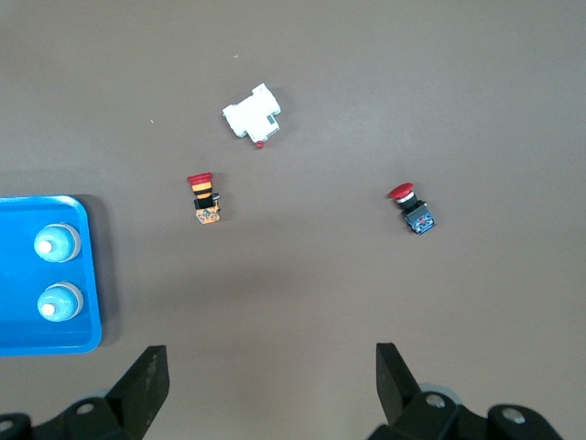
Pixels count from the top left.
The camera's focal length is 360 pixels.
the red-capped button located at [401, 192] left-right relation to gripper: Right
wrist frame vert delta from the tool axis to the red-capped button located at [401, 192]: 60 millimeters up
